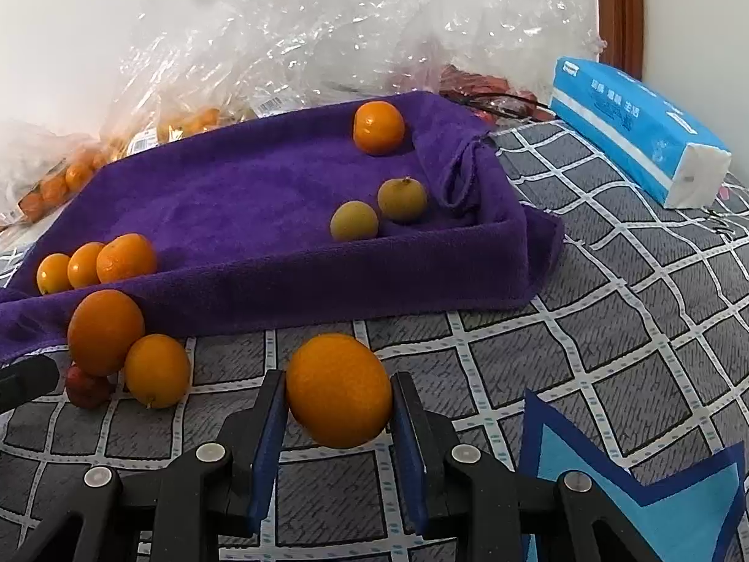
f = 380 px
Of the orange and the blue tissue pack, the shallower in depth is the orange.
The real-world width of the orange is close to 1.2in.
Straight-line distance, the blue tissue pack at pixel column 638, row 138 to the orange at pixel column 338, row 390: 10.2in.
